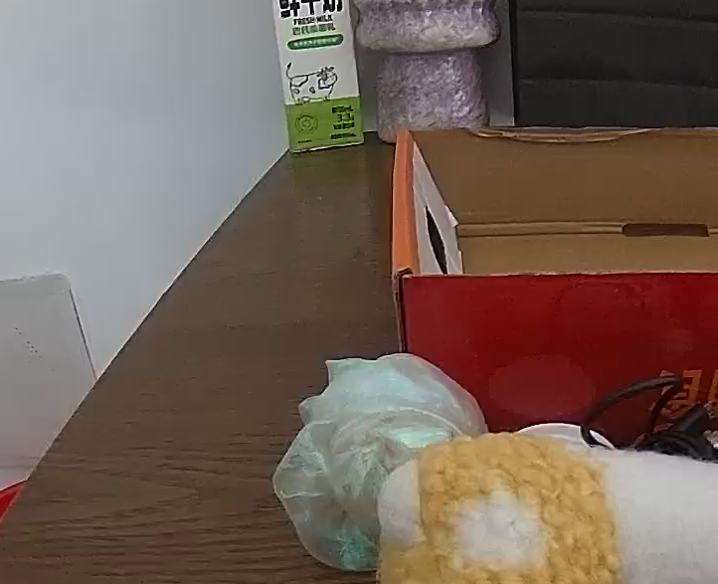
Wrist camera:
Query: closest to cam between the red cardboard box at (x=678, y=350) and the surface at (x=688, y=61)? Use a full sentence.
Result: From the camera's viewpoint, the closer of the red cardboard box at (x=678, y=350) and the surface at (x=688, y=61) is the red cardboard box at (x=678, y=350).
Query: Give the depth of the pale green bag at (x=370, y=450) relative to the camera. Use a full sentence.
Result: The pale green bag at (x=370, y=450) sits 20.8 centimetres from the camera.
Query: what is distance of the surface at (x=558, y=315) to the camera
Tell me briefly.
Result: The depth of the surface at (x=558, y=315) is 24.1 centimetres.
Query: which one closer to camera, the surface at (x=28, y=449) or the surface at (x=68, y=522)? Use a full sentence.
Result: Of the two, the surface at (x=28, y=449) and the surface at (x=68, y=522), the one nearest the camera is the surface at (x=68, y=522).
